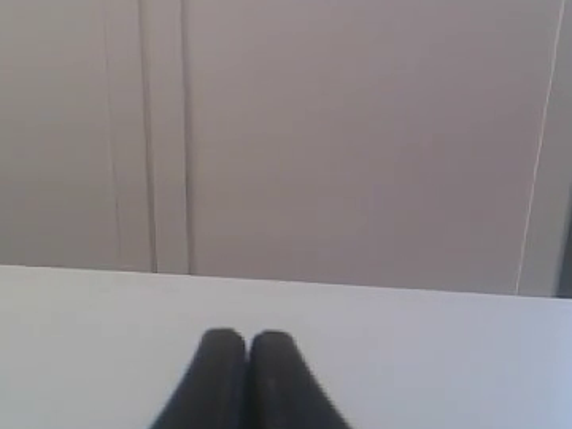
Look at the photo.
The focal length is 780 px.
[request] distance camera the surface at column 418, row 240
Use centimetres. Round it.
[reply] It's 120 centimetres away.
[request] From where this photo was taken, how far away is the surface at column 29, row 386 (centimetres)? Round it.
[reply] Depth: 68 centimetres.
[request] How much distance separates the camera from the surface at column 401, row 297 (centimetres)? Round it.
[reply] The surface at column 401, row 297 sits about 84 centimetres away.
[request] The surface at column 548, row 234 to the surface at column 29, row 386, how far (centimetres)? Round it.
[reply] Looks like 80 centimetres.
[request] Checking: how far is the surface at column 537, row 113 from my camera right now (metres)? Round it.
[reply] It's roughly 1.11 metres from the lens.
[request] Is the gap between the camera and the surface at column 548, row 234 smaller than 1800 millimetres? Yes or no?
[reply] yes
